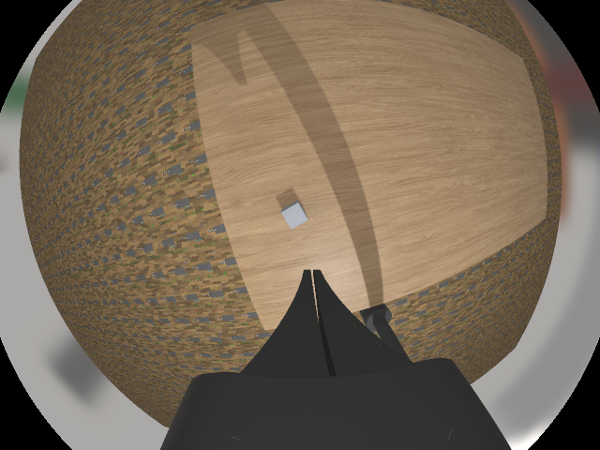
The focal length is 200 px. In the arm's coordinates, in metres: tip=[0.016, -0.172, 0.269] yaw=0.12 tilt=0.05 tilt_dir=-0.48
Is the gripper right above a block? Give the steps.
Block: pixel (294, 215)
Going straight down, the gripper lands at: (299, 212)
Offset right in the picture ≈ -0.011 m
Offset up in the picture ≈ -0.005 m
Picture right, in the arm's axes = (cos(yaw), sin(yaw)) = (cos(0.12), sin(0.12)) = (0.993, 0.120)
Picture up, in the arm's axes = (-sin(yaw), cos(yaw)) = (-0.120, 0.993)
Move = offset right · picture right + offset up · picture up = -0.011 · (0.993, 0.120) + (-0.005) · (-0.120, 0.993) = (-0.010, -0.006) m
Goal = tip + move = (0.016, -0.172) + (-0.010, -0.006) = (0.006, -0.178) m
Length of the move = √((-0.010)² + (-0.006)²) = 0.012 m
Lined up (within 0.02 m)? 0.012 < 0.02, so yes
